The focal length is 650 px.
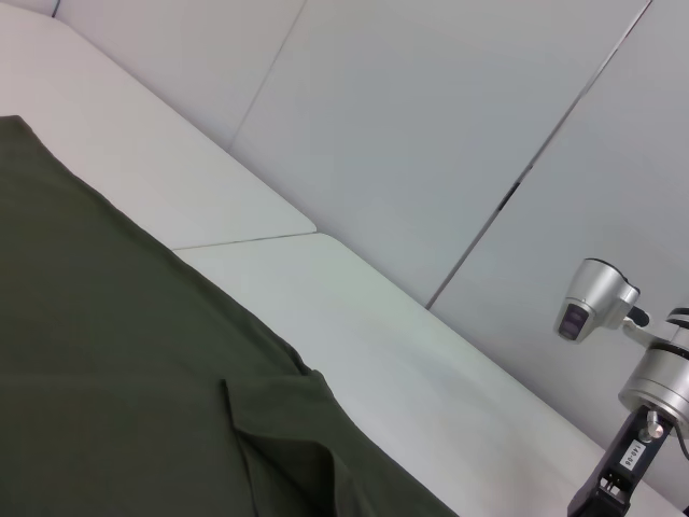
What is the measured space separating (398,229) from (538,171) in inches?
7.54

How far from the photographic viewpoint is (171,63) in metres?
0.99

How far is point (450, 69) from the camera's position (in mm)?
822

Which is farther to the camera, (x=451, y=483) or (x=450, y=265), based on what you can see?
(x=450, y=265)

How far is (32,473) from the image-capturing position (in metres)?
0.34

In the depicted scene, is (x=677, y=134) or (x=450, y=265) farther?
(x=450, y=265)

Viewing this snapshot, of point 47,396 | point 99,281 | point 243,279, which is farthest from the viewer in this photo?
point 243,279

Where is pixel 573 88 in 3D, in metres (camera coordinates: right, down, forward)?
(0.272, -0.200, 0.764)

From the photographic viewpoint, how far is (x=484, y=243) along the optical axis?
2.717 ft

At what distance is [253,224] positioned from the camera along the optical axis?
0.79 metres

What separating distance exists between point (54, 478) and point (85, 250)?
237 mm

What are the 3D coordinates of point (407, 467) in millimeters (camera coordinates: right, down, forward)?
(56, 164, 523)

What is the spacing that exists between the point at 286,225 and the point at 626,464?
493 mm

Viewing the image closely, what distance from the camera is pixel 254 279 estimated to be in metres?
0.66

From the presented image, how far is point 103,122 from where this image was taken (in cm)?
80.4

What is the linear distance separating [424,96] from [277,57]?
0.23 meters

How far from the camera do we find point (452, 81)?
0.82 meters

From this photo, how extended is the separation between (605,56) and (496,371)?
387 mm

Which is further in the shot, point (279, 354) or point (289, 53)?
point (289, 53)

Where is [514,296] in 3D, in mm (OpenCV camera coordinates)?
(220, 43, 820)

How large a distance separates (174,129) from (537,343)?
0.57 m

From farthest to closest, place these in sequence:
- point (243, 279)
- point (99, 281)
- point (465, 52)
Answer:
point (465, 52), point (243, 279), point (99, 281)

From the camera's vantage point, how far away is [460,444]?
60.3 cm
